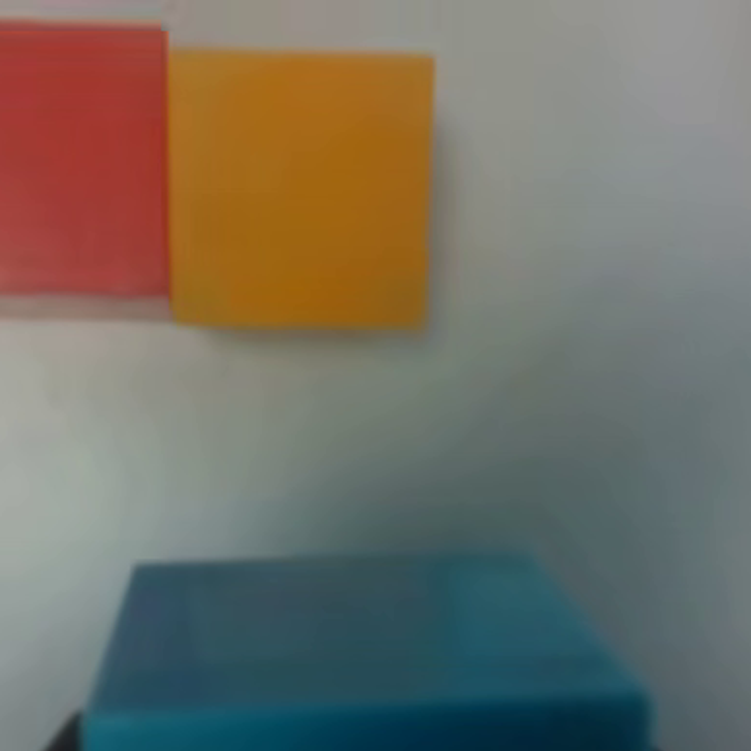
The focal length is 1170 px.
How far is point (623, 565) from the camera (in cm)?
22.6
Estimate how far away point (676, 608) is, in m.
0.225
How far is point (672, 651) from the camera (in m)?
0.225
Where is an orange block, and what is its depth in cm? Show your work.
Pixel: (299, 154)
Endpoints: (296, 327), (301, 56)
Size in pixels = √((301 - 296)² + (327 - 56)²) = 271 px
True size ≈ 4.2 cm
Depth = focal length · true size / size in pixels = 1170 · 4.2 / 271 = 18.1 cm
